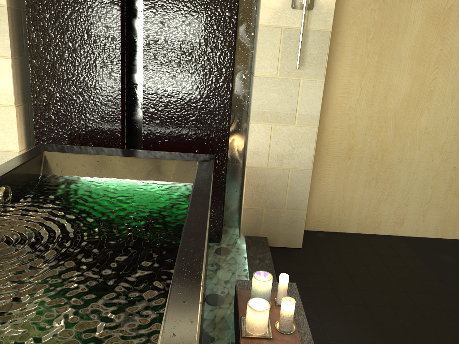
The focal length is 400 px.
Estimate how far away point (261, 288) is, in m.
1.818
